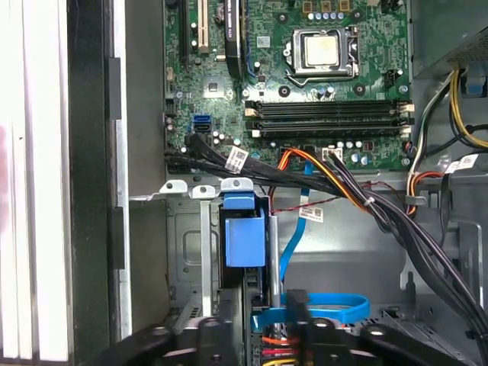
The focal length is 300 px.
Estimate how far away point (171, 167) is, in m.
0.298
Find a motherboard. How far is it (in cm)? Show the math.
Position in the image: (267, 76)
Edge pixels: (165, 85), (409, 85)
Apparent size = 409 - 165 = 244 px
Real size ≈ 24.6 cm
Depth = focal length × real size / apparent size = 300 × 24.6 / 244 = 30.2 cm
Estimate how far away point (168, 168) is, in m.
0.300
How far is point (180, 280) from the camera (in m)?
0.314
